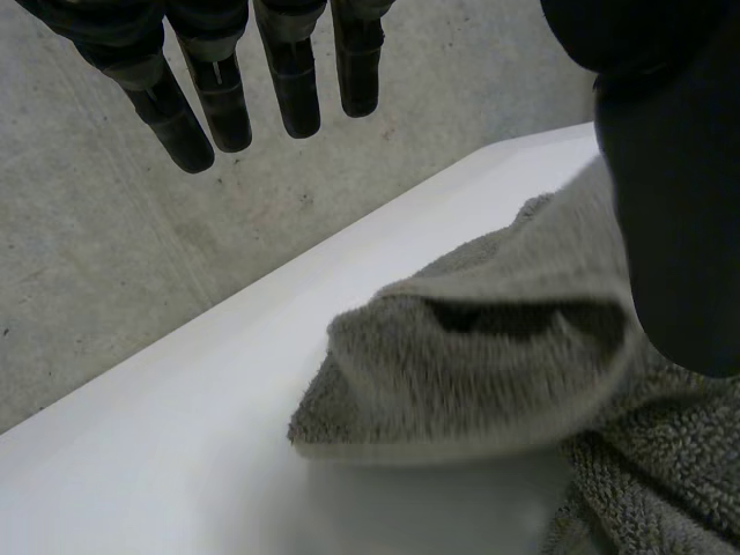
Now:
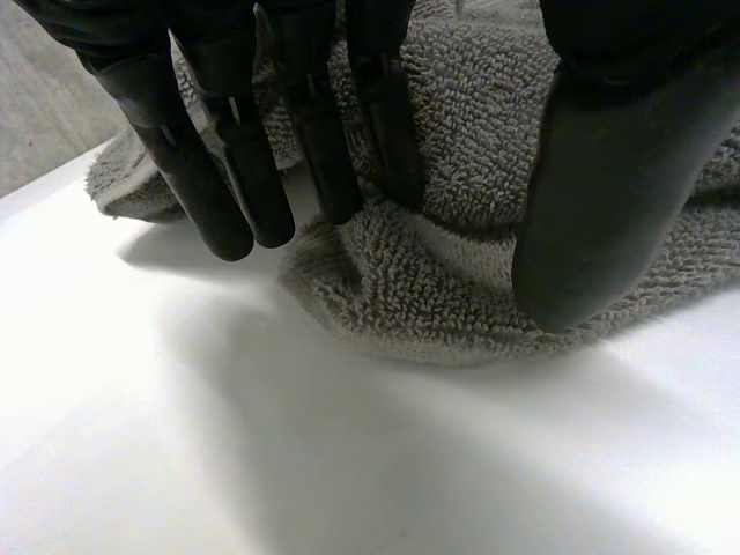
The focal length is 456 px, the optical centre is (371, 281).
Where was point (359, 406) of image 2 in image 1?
out of view
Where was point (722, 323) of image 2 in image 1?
out of view
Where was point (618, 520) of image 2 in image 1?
out of view
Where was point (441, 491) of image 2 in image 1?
out of view
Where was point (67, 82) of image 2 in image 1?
[203, 248]
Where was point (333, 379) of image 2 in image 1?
out of view
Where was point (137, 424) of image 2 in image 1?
out of view
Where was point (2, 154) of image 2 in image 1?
[142, 314]
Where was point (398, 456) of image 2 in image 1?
out of view
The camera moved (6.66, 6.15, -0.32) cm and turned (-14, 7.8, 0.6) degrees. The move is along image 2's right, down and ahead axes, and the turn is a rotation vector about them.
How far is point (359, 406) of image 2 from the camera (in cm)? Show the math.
Same point in image 1: out of view, so can't triangulate
Depth by eye ≈ 12.8 cm
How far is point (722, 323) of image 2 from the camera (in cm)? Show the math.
Same point in image 1: out of view, so can't triangulate
Depth by eye ≈ 11.7 cm
